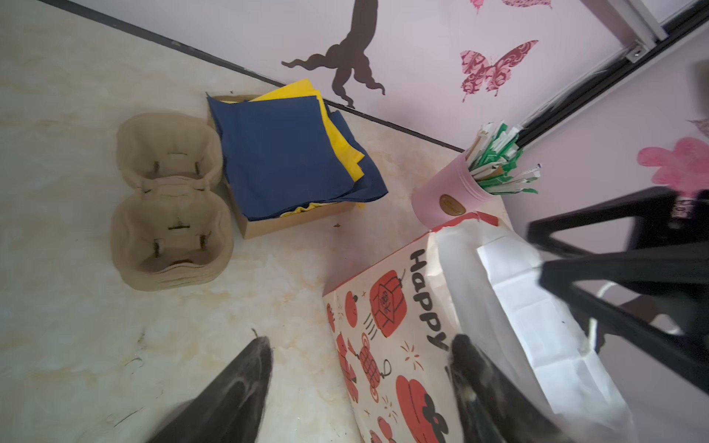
Give me the range from the camera to the surface at (583, 394). Roughly is fine. -> The camera is 0.22 metres from the surface at (583, 394).
closest to cam between the surface at (382, 235) and the surface at (599, 95)? -> The surface at (382, 235) is closer to the camera.
Let me know the depth of the surface at (362, 159). Roughly is fine. -> It's 0.45 metres away.
closer one? the surface at (122, 428) / the surface at (102, 58) -> Looks like the surface at (122, 428).
What's the camera's distance to the surface at (149, 393)? Roughly is fine. -> I'd say 0.26 metres.
Q: distance between the surface at (583, 394) and the surface at (122, 428)? Roughly is fine. -> Just about 0.43 metres.
